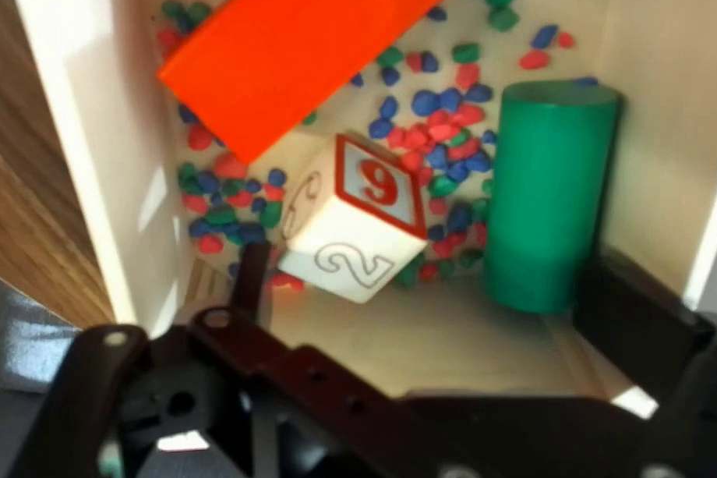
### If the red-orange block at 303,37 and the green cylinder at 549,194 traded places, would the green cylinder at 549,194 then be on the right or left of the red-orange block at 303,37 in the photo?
left

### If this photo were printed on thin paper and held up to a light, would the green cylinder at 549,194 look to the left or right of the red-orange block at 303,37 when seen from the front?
right

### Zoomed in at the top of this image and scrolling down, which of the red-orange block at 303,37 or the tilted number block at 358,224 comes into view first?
the red-orange block

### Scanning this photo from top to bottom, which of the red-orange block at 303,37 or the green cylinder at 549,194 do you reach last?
the green cylinder

